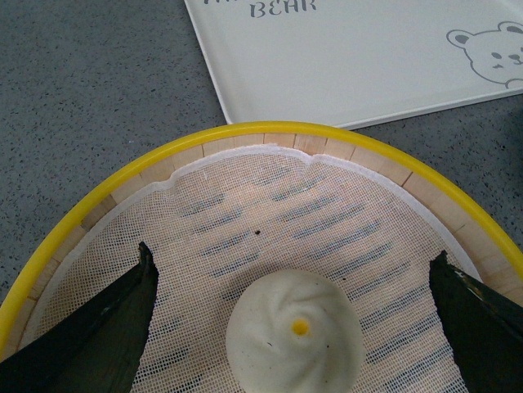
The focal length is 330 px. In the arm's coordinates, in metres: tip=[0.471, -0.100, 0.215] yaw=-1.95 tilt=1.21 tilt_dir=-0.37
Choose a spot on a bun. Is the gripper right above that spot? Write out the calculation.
Bun: at (295, 342)
Spot straight below the gripper: (284, 309)
Gap right in the picture: about 0.004 m
Gap up in the picture: about -0.012 m
Picture right, in the arm's axes = (cos(yaw), sin(yaw)) = (cos(-1.95), sin(-1.95)) = (-0.370, -0.929)
Picture up, in the arm's axes = (-sin(yaw), cos(yaw)) = (0.929, -0.370)
Move = gap right * picture right + gap up * picture up = 0.004 * (-0.370, -0.929) + (-0.012) * (0.929, -0.370) = (-0.013, 0.001) m
New position = tip + move = (0.471, -0.100) + (-0.013, 0.001) = (0.458, -0.099) m
Distance to move = sqrt((-0.013)^2 + 0.001^2) = 0.013 m
Lined up (within 0.02 m)? 0.013 < 0.02, so yes
